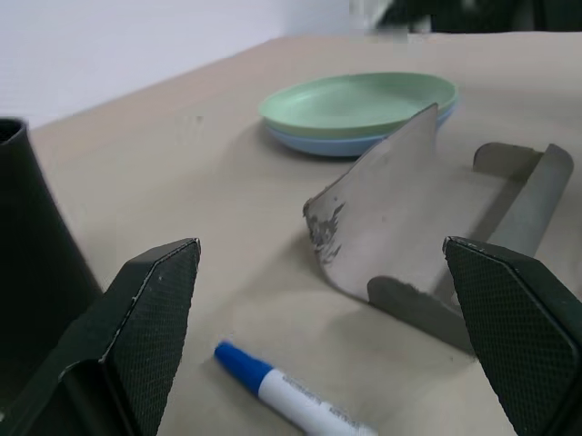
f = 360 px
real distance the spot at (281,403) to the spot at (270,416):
1.1cm
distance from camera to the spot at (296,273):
19.3cm
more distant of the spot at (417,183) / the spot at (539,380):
The spot at (417,183)
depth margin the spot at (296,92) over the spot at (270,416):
28.2cm
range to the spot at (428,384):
13.1cm
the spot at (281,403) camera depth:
12.5cm
